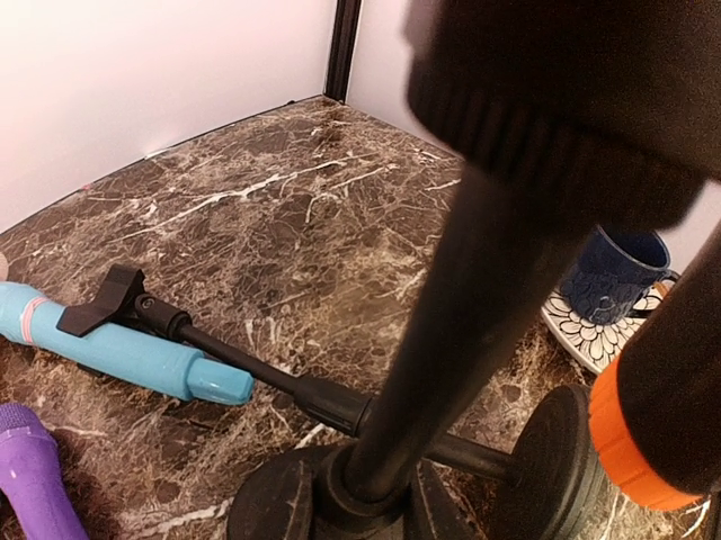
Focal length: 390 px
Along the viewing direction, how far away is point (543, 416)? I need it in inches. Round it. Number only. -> 7
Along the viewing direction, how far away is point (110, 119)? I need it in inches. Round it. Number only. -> 15
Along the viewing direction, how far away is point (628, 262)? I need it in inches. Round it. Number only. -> 10
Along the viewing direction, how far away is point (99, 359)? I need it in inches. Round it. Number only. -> 8
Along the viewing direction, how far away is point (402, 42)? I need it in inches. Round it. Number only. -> 22
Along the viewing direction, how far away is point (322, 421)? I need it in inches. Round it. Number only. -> 8
